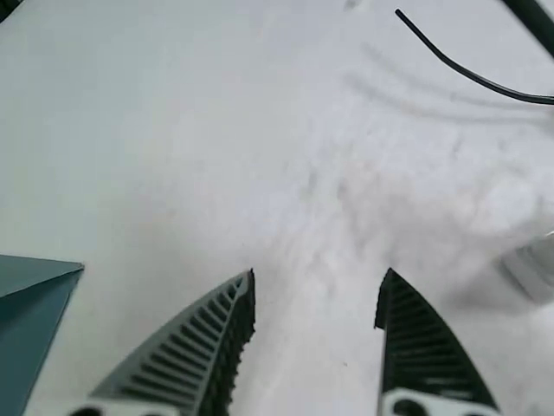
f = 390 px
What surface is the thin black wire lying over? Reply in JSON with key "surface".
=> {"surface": "white surface"}
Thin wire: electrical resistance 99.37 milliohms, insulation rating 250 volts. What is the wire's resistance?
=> The wire's resistance is 99.37 milliohms.
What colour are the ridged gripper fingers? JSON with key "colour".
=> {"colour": "black"}
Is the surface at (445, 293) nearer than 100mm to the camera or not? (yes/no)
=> no
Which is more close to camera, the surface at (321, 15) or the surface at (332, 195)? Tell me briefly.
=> It looks like the surface at (332, 195) is nearer.
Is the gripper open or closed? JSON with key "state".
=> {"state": "open"}
